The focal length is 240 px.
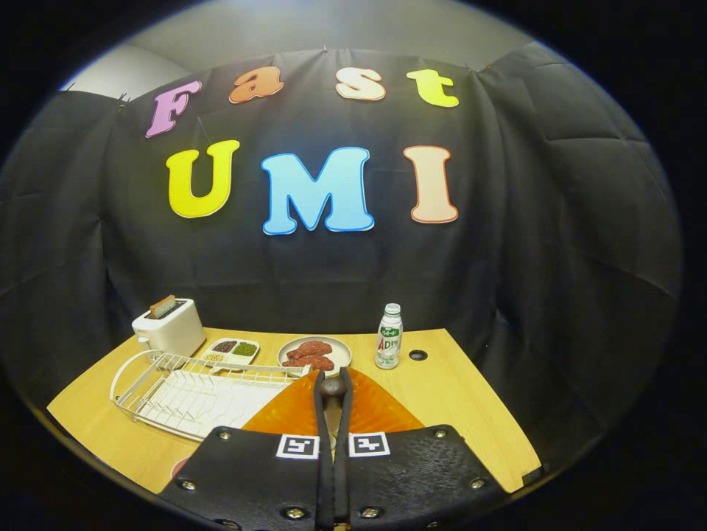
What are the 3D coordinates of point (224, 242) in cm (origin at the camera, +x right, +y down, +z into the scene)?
(-42.8, -9.4, 72.6)

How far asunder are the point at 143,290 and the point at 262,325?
0.562 m

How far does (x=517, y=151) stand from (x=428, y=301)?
2.375 ft

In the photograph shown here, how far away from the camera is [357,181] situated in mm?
708

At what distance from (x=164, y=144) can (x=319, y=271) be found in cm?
86.7

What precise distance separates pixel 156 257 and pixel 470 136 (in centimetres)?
129.5

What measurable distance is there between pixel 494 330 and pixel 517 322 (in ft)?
0.449

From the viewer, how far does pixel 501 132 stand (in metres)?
0.660

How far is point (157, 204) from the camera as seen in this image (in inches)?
25.99

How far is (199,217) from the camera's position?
0.699m

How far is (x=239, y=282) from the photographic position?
75.6cm

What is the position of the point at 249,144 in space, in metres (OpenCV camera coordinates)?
(-0.339, -0.472, 0.663)

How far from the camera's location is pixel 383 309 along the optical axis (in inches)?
31.03

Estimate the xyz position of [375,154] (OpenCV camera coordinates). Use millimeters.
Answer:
(76, -406, 696)

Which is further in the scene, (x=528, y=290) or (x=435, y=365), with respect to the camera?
(x=528, y=290)

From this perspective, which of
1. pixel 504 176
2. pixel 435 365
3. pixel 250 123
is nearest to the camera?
pixel 435 365

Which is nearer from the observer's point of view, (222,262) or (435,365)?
(435,365)

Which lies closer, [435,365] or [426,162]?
[435,365]

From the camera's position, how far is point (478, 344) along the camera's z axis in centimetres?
86.6

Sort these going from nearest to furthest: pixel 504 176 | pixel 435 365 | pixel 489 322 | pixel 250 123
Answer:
pixel 435 365 → pixel 250 123 → pixel 504 176 → pixel 489 322

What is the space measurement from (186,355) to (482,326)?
1.058 m

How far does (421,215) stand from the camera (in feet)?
2.417

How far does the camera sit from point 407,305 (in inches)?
31.15
